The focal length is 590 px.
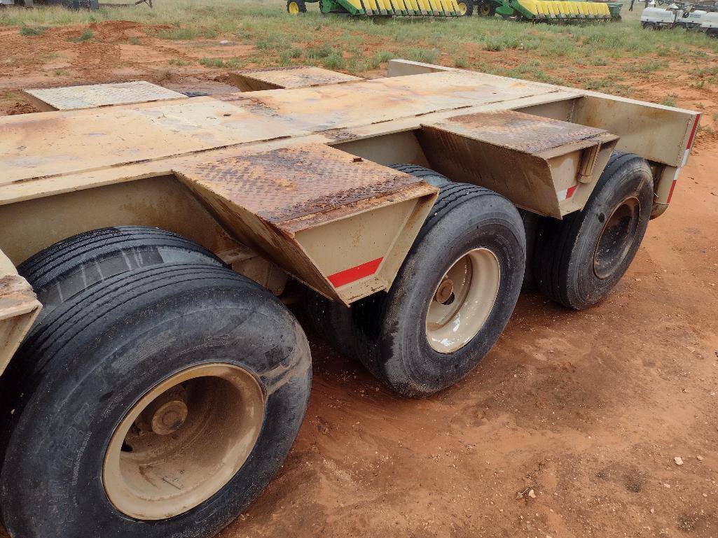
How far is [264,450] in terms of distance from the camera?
2461 mm

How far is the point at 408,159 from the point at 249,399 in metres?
1.85

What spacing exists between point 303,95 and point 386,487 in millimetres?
2610

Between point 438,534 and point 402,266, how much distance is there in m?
1.20

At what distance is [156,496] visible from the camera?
7.27 feet

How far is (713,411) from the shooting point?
353cm

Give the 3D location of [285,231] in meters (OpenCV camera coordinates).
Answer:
(-0.25, -0.12, 1.99)

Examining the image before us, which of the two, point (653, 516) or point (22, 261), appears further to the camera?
point (653, 516)

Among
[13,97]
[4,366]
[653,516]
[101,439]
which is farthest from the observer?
[13,97]

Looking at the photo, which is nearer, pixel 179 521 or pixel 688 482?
pixel 179 521

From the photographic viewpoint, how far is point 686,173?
794cm

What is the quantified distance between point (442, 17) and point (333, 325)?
84.7 ft

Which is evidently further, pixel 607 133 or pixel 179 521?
pixel 607 133

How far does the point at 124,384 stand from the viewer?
1.88m

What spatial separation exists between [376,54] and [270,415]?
1510cm

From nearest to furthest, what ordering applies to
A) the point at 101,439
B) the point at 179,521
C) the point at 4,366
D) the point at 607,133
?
the point at 4,366
the point at 101,439
the point at 179,521
the point at 607,133

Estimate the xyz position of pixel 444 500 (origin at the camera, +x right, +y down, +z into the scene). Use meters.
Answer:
(0.40, 1.08, 2.76)

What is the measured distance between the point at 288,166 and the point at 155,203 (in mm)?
591

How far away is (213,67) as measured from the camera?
539 inches

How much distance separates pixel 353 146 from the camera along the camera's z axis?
320 cm

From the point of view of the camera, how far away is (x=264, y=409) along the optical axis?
7.73 ft

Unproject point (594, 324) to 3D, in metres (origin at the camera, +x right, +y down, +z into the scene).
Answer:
(1.75, 0.41, 4.40)

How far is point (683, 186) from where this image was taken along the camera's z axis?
7.50 m
